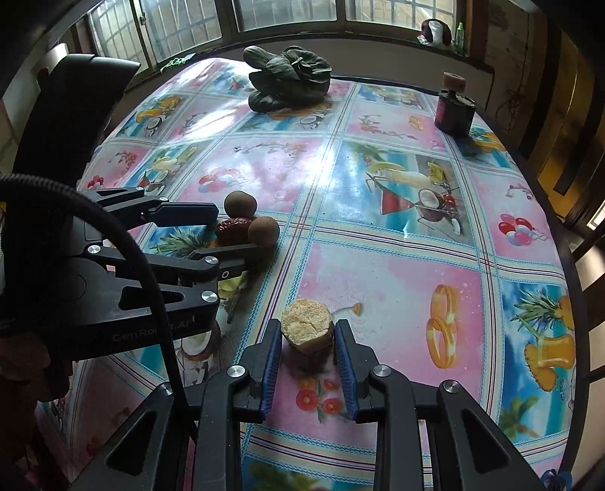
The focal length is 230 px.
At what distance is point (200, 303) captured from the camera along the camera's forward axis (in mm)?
86

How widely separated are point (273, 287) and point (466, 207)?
18.0 centimetres

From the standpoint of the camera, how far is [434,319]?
0.411 ft

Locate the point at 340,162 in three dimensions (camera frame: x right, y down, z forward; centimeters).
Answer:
(3.5, -10.3, 20.9)

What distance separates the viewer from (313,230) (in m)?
0.169

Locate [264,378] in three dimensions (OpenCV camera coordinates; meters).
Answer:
(-0.015, 0.040, 0.077)

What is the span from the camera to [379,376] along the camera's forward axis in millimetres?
74

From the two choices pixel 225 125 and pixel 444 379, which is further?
pixel 225 125

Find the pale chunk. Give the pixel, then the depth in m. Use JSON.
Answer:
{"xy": [308, 331], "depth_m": 0.114}

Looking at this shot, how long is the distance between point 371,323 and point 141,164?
38.7 centimetres

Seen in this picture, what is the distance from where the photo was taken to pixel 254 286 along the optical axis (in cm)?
15.0

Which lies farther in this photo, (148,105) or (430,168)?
(148,105)

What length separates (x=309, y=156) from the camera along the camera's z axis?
219mm

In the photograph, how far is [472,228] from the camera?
157mm

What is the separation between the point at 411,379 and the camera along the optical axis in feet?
0.359

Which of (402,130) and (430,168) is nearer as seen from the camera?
(430,168)

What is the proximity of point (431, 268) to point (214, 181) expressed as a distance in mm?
211

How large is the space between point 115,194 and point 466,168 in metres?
0.332
